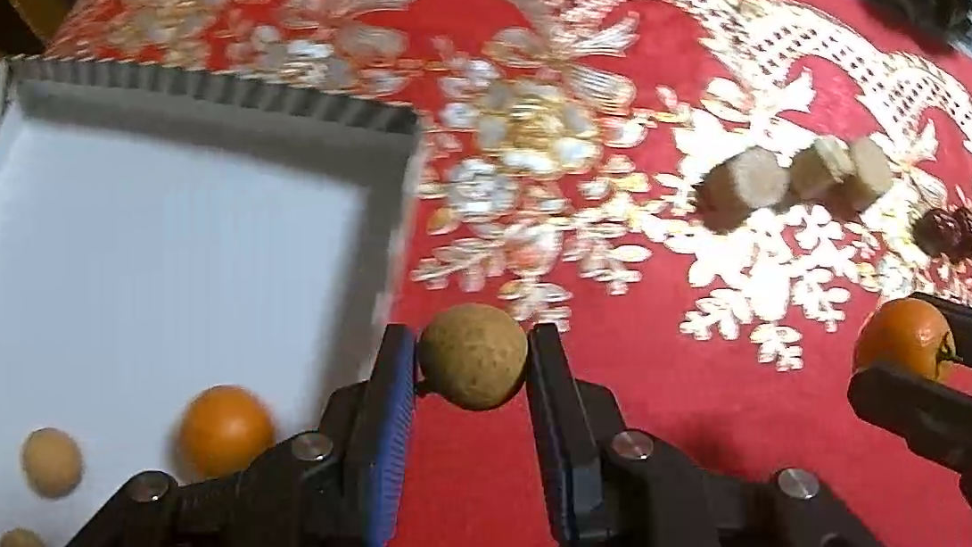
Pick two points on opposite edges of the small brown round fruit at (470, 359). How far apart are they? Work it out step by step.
Actual span ~ 2.2 cm
Edges: (461, 406), (481, 304)
Span in pixels = sqrt((481 - 461)**2 + (406 - 304)**2) = 104 px
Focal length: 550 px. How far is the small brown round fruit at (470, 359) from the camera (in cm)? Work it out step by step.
Distance from the camera = focal length * actual span / span in pixels = 550 * 2.2 / 104 = 11.6 cm
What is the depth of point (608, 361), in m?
0.194
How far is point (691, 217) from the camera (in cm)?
21.8
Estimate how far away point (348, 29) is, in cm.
24.7
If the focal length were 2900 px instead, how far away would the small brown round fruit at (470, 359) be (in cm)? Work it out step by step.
Distance from the camera = focal length * actual span / span in pixels = 2900 * 2.2 / 104 = 61.3 cm
